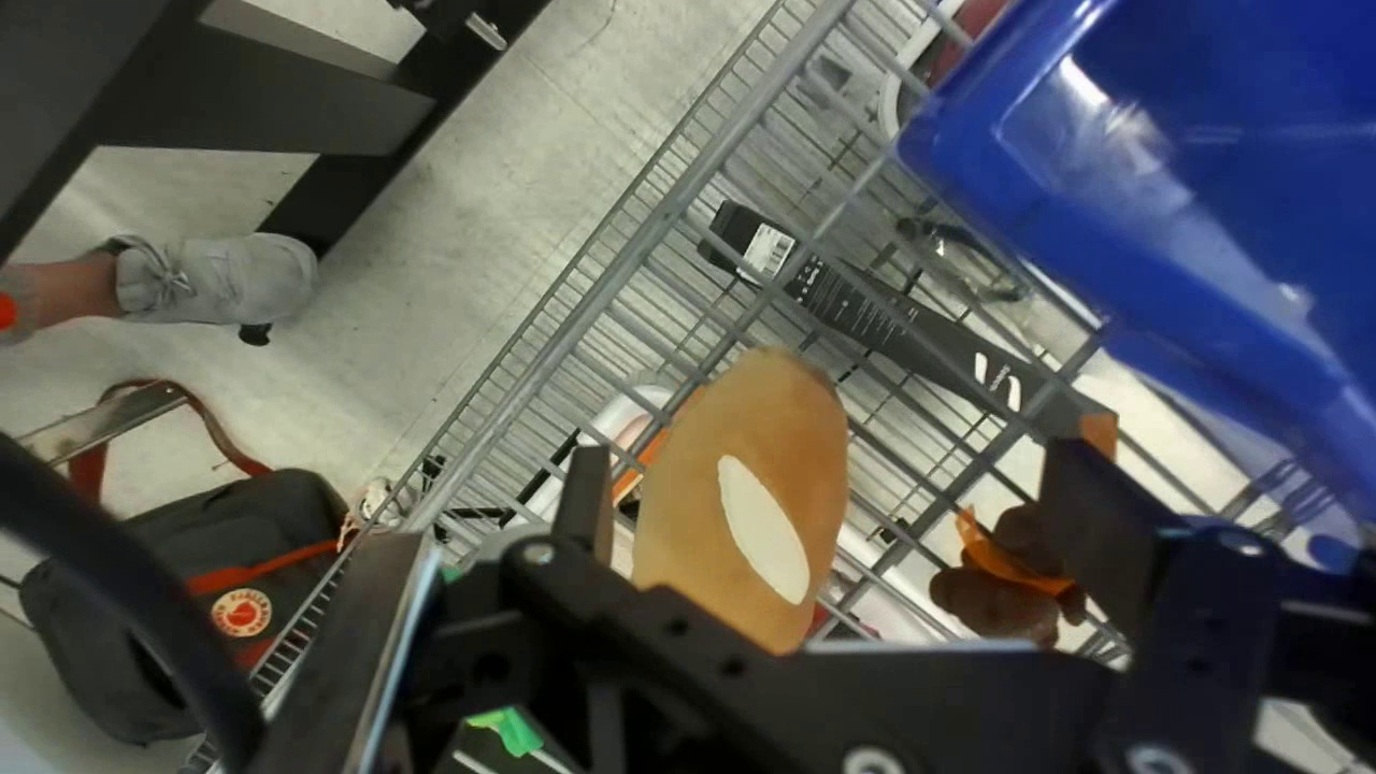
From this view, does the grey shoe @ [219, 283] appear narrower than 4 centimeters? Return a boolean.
False

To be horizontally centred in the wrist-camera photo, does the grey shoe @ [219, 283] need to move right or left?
Right

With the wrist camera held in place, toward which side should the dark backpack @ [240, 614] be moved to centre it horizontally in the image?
Right

